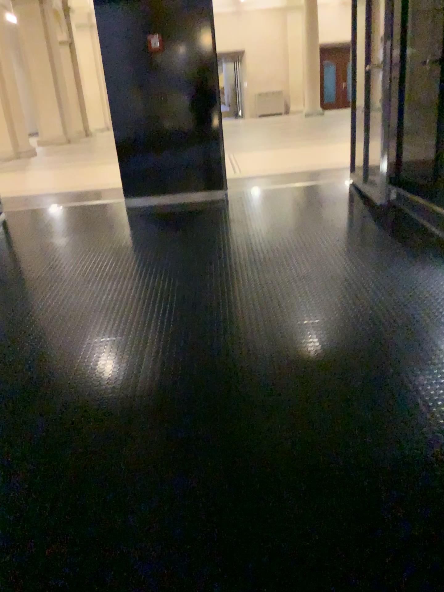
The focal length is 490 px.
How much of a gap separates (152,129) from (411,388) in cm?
371

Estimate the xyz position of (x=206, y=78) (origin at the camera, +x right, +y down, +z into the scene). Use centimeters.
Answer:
(-14, -198, 463)

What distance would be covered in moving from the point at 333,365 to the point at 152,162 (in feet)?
11.1

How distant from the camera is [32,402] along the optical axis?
2104 millimetres

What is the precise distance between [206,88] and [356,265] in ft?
8.30

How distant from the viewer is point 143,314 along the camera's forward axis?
277 cm

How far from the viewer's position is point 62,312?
283 centimetres

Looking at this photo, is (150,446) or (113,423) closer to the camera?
(150,446)

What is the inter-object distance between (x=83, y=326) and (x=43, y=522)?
1293 millimetres

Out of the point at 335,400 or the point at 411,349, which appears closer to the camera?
the point at 335,400

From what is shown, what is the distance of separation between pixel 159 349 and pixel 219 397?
513 mm

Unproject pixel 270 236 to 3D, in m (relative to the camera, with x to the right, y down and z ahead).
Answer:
(0.39, -0.43, 3.90)

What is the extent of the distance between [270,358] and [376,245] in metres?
1.63

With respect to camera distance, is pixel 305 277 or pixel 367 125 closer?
pixel 305 277

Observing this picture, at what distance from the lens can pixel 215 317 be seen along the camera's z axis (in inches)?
106

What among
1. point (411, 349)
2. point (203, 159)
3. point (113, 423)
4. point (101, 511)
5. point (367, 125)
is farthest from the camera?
point (203, 159)

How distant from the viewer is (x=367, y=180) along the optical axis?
405cm

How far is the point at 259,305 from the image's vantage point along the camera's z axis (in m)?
2.79

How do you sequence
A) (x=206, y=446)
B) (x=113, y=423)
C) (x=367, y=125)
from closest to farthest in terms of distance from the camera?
(x=206, y=446), (x=113, y=423), (x=367, y=125)

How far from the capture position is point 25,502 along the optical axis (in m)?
1.60

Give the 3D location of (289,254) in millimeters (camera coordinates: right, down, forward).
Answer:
(487, -251, 3516)

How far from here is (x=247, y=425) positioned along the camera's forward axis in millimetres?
1861

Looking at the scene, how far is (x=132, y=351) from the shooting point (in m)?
2.41
